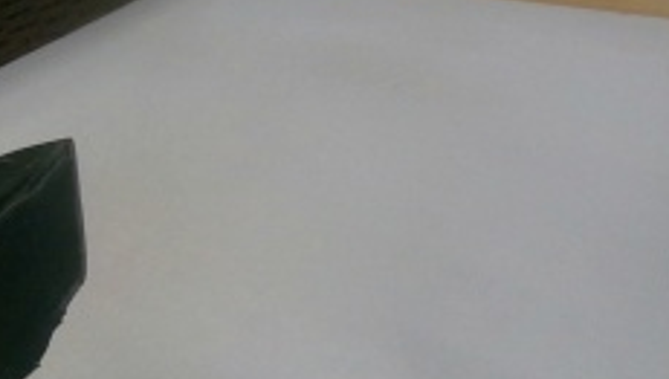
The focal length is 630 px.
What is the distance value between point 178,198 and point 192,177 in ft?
0.05

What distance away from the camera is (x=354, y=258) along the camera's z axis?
25.7cm

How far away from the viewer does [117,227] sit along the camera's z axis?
0.28 metres

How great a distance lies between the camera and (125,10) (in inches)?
19.08

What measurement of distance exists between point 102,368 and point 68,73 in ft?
0.81

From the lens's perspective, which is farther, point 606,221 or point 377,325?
point 606,221

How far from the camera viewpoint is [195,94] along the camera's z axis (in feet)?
1.22

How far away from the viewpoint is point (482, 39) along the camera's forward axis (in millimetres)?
402

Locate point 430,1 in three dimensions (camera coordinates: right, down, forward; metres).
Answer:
(0.071, -0.139, 0.458)

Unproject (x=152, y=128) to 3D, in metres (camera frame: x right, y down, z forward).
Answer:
(-0.101, -0.034, 0.344)

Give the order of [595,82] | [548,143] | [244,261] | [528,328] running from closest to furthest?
1. [528,328]
2. [244,261]
3. [548,143]
4. [595,82]

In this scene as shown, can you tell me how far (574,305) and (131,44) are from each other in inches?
13.23

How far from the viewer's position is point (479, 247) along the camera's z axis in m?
0.26

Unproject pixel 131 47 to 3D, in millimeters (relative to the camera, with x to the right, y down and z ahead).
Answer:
(-142, -99, 429)

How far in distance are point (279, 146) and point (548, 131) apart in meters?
0.14

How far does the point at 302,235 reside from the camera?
0.27m

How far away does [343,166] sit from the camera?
0.30m

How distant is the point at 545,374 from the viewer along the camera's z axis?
211 mm

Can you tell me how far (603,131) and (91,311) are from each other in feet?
0.81

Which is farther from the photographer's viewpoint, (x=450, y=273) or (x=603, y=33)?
(x=603, y=33)

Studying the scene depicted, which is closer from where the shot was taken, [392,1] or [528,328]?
[528,328]

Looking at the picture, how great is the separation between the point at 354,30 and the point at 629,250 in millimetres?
243

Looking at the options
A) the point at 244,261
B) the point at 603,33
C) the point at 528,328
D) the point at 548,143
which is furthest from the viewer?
the point at 603,33
